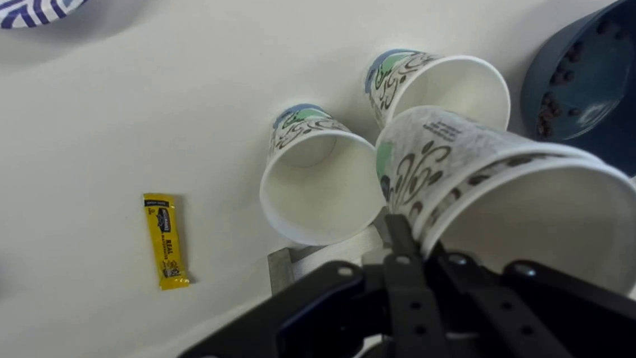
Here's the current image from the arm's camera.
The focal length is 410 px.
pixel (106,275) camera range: 40 centimetres.
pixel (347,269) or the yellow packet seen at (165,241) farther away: The yellow packet seen at (165,241).
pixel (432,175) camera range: 15 centimetres.
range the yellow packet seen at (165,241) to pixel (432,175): 31 centimetres.
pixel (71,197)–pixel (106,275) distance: 9 centimetres.
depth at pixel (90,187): 36 centimetres.
